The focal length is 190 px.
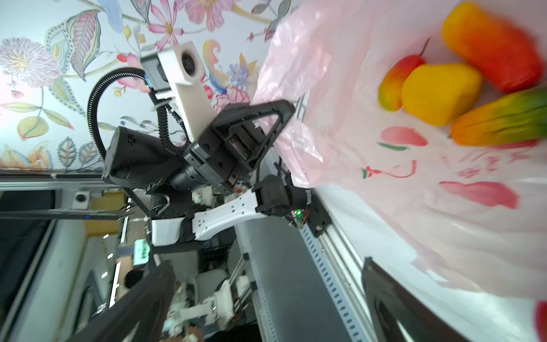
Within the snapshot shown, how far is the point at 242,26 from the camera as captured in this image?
0.512 m

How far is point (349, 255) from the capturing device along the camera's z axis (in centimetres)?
40.5

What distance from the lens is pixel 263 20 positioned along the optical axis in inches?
20.38

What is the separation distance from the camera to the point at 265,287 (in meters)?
0.707

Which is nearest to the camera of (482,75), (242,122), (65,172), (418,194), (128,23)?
(242,122)

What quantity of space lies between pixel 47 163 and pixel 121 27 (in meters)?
0.433

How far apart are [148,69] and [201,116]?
0.058m

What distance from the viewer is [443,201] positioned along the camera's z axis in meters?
0.274

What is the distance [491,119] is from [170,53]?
32.8 centimetres

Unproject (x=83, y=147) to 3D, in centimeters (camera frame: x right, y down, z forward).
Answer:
(-53.8, -4.6, 55.8)

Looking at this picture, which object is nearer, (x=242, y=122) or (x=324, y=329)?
(x=242, y=122)

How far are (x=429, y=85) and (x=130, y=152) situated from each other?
0.366m

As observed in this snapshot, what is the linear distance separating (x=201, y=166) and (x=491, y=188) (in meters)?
0.345

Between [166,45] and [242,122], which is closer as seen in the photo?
[242,122]

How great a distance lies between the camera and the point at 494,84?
0.225 metres

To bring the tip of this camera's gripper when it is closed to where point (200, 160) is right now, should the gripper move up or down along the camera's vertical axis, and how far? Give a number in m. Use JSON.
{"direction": "up", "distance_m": 0.055}

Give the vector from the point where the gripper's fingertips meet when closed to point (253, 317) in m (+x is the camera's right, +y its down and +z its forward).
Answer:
(-0.059, 0.573, 0.741)

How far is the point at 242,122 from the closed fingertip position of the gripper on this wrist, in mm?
133

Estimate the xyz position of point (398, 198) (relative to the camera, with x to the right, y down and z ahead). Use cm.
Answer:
(22.3, 5.4, 32.6)

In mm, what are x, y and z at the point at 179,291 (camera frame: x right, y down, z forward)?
(-545, 741, 1193)

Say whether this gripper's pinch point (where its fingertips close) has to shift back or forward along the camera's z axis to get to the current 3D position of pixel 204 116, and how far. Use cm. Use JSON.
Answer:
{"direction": "forward", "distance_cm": 10.9}

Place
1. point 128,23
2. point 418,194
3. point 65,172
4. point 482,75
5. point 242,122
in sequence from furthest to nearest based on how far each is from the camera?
point 65,172, point 128,23, point 418,194, point 482,75, point 242,122

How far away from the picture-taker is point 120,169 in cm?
20.7

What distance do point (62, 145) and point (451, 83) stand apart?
85.1 cm

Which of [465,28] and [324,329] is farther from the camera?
[324,329]

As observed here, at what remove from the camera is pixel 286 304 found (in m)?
0.591

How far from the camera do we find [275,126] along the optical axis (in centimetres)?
19.0
